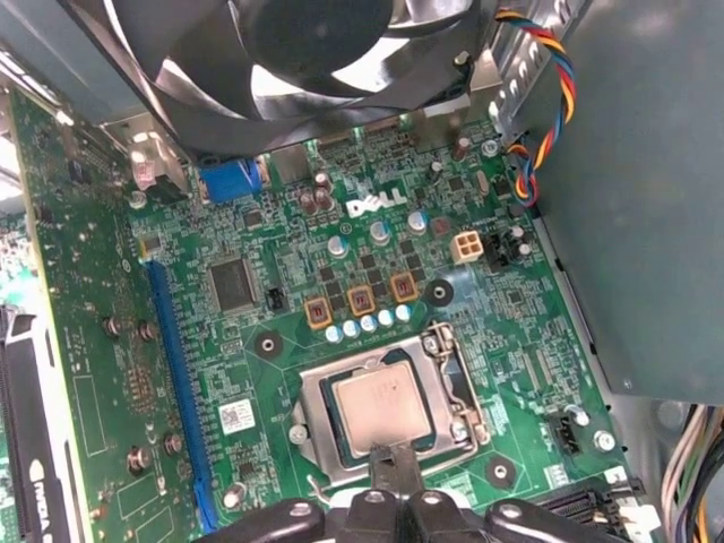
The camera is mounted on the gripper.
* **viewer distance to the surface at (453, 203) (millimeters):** 197
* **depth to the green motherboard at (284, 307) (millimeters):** 187
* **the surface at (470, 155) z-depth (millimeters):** 201
